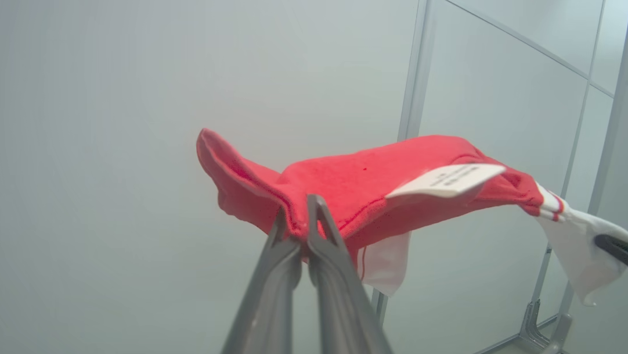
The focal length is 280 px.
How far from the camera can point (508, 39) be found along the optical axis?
0.662m

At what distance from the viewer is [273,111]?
17.71 inches

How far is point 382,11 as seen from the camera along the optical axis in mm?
507

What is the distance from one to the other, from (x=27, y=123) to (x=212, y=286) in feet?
1.093

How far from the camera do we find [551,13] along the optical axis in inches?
28.77

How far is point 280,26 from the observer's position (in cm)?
43.3

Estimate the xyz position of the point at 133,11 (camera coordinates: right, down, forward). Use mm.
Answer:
(-229, -210, 350)

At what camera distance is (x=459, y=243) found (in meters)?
0.741

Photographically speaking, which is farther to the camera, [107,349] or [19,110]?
[107,349]

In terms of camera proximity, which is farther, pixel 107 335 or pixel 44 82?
pixel 107 335

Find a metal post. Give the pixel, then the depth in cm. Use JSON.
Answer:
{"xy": [415, 76], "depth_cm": 56.3}

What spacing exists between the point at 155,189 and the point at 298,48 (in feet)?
0.988

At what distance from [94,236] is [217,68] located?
0.945 feet

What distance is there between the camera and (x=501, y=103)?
0.692 metres

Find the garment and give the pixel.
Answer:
(376,181)

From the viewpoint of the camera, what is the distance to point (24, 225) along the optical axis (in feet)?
1.098

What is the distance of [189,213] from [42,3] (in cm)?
30.9

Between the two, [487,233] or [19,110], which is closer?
[19,110]

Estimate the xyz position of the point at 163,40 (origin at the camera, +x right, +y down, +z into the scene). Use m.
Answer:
(-0.199, -0.181, 0.371)
